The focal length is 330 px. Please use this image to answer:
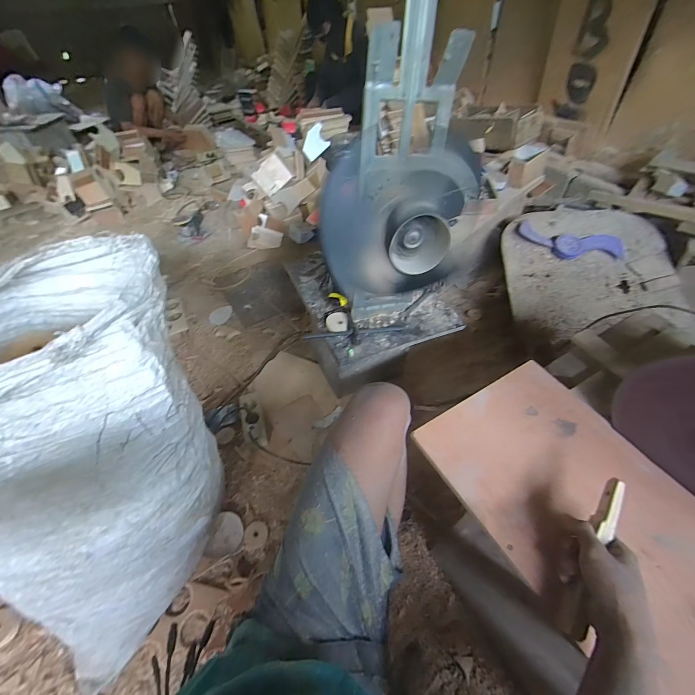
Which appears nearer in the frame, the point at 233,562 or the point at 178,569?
the point at 178,569

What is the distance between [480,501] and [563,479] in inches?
5.40

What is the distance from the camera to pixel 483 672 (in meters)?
0.576

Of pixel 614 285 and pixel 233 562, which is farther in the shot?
pixel 614 285

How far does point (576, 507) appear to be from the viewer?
0.465 meters

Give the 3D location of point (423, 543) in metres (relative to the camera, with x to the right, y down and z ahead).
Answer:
(0.164, 0.423, 0.717)

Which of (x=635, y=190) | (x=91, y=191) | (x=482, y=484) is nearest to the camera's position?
(x=482, y=484)

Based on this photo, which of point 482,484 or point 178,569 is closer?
point 482,484

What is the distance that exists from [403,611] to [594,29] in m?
2.814

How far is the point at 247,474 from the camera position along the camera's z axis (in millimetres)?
864

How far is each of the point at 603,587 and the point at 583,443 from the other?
0.741 ft

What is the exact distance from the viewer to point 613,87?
6.257 ft

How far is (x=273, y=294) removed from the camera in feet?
4.594

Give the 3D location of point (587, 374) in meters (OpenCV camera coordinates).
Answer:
(0.484, 0.055, 0.672)

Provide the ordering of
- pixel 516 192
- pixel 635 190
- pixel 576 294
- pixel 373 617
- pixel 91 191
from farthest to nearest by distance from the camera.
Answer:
pixel 91 191
pixel 635 190
pixel 516 192
pixel 576 294
pixel 373 617

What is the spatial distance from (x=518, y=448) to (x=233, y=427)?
73.0 cm

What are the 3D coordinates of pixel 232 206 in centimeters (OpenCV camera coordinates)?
(-68.7, -84.6, 199.4)

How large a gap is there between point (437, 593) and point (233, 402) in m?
0.714

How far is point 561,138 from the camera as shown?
2.140m

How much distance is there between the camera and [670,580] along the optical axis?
1.351ft

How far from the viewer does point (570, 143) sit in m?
1.935

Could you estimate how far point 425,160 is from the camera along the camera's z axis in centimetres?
54.6

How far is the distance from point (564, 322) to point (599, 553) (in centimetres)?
91.7
